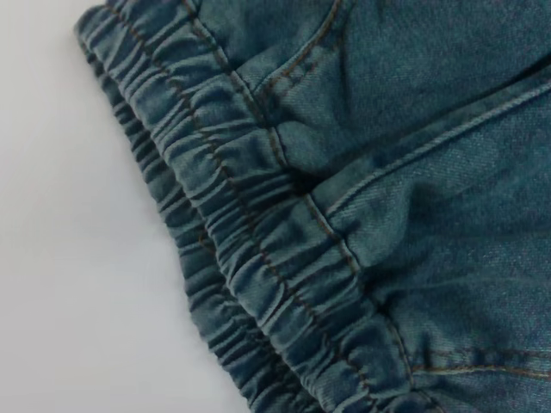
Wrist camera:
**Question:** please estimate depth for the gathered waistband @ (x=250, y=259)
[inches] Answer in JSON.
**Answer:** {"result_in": 8.1}

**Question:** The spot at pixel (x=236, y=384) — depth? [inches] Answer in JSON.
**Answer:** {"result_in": 8.6}

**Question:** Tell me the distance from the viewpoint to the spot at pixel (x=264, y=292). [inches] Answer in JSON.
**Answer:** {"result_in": 8.0}

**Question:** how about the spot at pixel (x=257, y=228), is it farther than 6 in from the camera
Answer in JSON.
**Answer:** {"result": true}

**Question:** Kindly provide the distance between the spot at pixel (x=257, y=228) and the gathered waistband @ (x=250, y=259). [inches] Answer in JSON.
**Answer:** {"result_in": 0.5}

